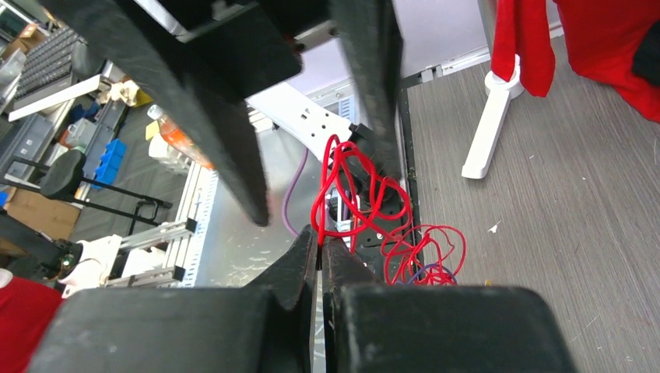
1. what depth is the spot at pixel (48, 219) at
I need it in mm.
Around 2935 millimetres.
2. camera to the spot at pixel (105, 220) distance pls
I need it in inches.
I'd estimate 112.0 inches.
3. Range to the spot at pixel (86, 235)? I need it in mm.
I'd say 2904 millimetres.
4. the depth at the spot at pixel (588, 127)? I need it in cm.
That's 45.8 centimetres.
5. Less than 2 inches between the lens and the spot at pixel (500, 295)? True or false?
True.
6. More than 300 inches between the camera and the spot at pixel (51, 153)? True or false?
False.
